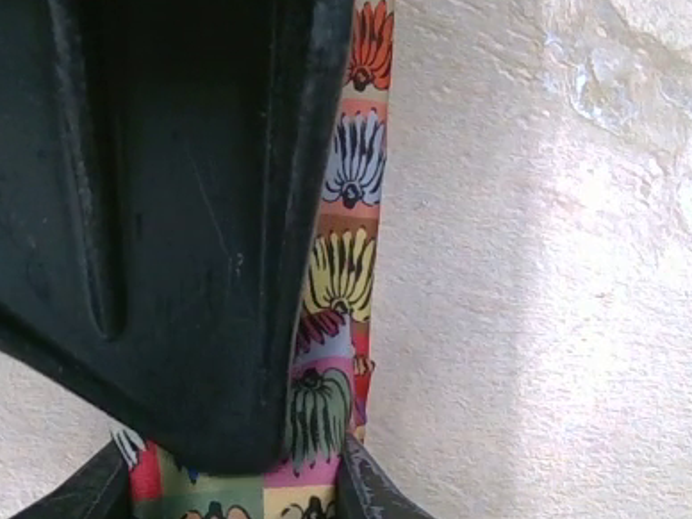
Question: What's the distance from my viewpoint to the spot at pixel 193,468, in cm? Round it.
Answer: 12

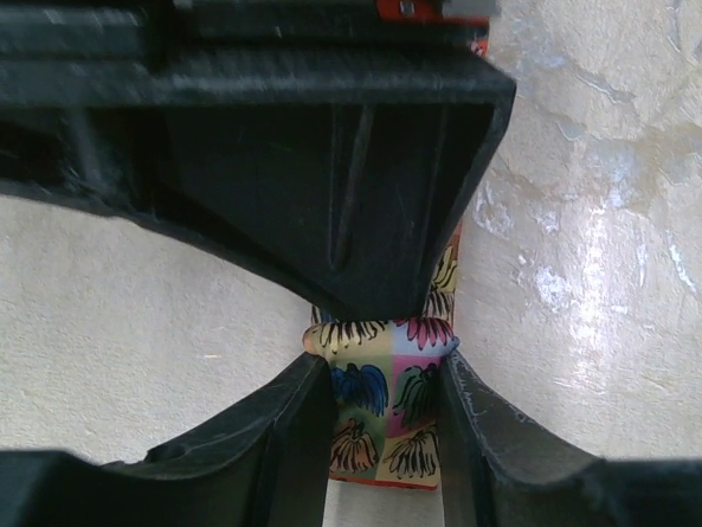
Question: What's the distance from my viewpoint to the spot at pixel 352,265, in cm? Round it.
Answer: 11

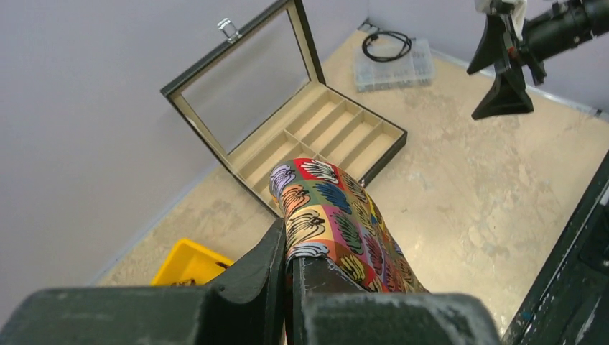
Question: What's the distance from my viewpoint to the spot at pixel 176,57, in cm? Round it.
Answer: 59

